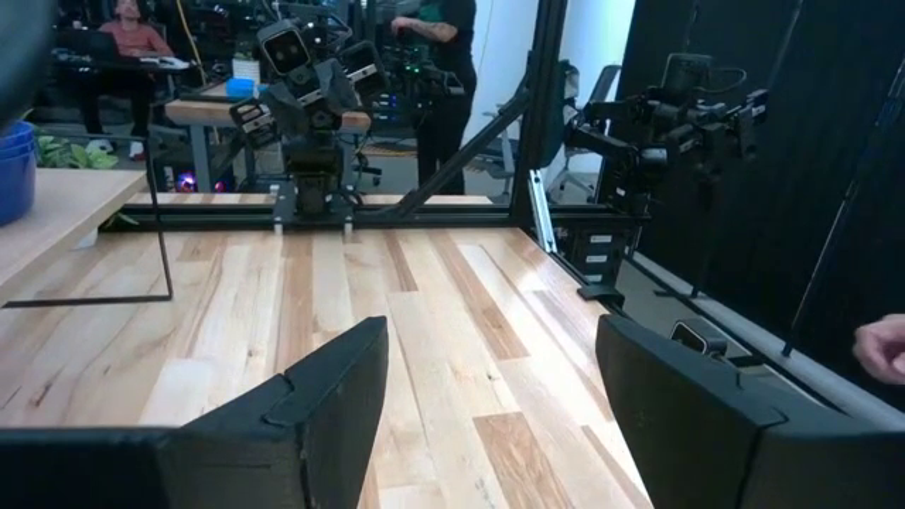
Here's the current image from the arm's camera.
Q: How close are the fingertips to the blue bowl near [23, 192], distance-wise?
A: 40.5 cm away.
